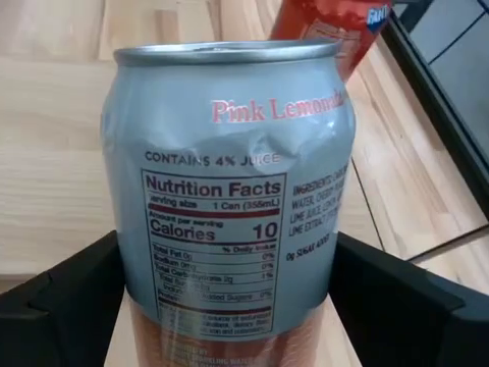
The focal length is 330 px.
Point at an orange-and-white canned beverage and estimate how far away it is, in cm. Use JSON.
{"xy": [227, 115], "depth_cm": 6.5}
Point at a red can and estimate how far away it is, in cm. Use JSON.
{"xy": [349, 20], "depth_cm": 19.2}
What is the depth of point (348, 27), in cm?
19.3
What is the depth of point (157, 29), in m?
0.411
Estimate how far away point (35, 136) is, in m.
0.255
